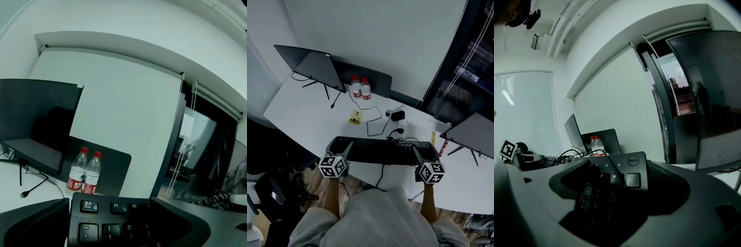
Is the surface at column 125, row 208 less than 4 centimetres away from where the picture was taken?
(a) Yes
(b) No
b
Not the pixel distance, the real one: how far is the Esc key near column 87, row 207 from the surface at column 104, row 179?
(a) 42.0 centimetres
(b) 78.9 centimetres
a
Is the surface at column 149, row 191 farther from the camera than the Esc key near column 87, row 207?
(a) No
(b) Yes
b
